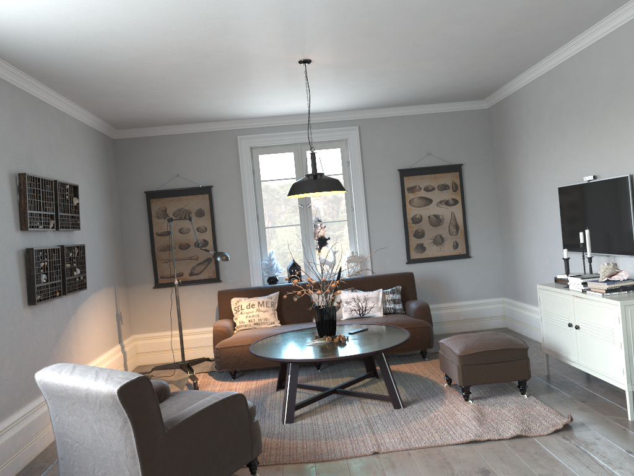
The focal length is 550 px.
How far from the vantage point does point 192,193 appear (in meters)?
6.41

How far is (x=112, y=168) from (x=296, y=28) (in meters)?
3.45

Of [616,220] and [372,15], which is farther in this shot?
[616,220]

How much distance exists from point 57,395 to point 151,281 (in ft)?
12.2

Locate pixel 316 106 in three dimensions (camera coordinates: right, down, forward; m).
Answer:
(-0.01, -1.41, 6.06)

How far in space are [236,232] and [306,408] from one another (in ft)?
9.09

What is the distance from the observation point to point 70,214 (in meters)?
4.74

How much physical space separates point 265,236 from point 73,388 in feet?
13.2

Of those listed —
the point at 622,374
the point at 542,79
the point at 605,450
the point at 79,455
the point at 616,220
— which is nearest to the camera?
the point at 79,455

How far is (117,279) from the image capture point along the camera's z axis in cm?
608

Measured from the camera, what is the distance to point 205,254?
643 centimetres

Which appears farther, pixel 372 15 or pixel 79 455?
pixel 372 15

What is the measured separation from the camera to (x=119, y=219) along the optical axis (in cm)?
633

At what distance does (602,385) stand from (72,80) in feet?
15.6

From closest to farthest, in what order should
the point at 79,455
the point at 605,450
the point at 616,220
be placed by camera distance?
the point at 79,455
the point at 605,450
the point at 616,220

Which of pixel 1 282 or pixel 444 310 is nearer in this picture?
pixel 1 282

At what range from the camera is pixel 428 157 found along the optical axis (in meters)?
6.61

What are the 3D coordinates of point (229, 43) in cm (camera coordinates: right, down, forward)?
(-61, -134, 384)

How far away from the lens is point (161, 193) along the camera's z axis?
6.39 meters

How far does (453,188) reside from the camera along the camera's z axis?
658 centimetres

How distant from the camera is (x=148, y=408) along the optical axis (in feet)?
8.24

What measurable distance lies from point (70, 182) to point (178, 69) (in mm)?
1560

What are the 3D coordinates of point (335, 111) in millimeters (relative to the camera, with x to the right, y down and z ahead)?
(214, -1438, 6447)
